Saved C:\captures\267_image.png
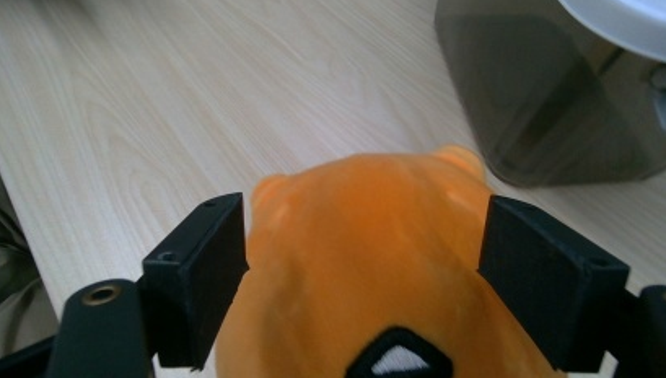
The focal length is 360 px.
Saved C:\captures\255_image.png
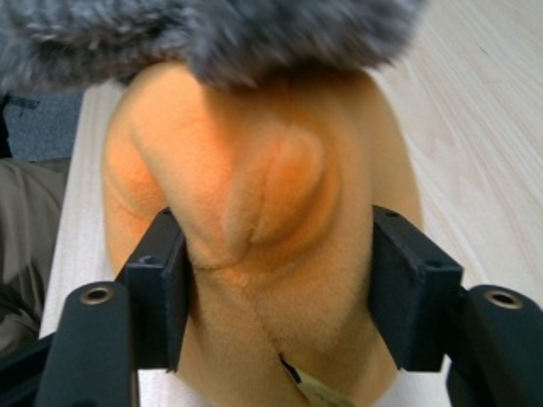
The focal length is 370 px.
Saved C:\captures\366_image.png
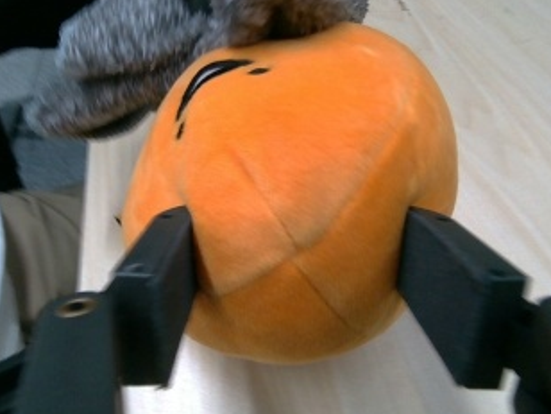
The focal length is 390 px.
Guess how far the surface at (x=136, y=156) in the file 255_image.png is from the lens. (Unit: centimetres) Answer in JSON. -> {"estimate_cm": 10.3}
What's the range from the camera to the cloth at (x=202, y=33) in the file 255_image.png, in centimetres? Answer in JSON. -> {"estimate_cm": 8.1}
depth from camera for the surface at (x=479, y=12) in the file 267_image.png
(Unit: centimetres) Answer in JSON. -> {"estimate_cm": 23.2}
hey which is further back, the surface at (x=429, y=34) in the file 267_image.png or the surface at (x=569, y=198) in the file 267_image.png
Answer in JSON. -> {"estimate": "surface at (x=429, y=34) in the file 267_image.png"}
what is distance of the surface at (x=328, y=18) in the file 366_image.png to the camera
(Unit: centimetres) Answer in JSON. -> {"estimate_cm": 12.5}
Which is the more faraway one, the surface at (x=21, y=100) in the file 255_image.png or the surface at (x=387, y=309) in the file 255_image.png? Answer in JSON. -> {"estimate": "surface at (x=21, y=100) in the file 255_image.png"}
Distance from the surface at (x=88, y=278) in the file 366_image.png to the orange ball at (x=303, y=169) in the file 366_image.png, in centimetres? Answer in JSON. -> {"estimate_cm": 14.5}
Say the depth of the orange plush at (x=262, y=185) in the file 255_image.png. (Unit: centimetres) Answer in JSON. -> {"estimate_cm": 7.2}
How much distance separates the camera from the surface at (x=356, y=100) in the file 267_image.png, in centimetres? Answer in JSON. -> {"estimate_cm": 27.7}
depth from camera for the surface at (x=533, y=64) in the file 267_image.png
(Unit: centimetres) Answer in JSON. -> {"estimate_cm": 18.8}
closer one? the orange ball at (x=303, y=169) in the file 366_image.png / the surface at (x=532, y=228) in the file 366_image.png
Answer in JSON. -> {"estimate": "orange ball at (x=303, y=169) in the file 366_image.png"}
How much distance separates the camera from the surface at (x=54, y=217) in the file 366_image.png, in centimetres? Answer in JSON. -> {"estimate_cm": 30.5}
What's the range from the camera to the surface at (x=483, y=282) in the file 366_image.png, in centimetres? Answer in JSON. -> {"estimate_cm": 7.0}
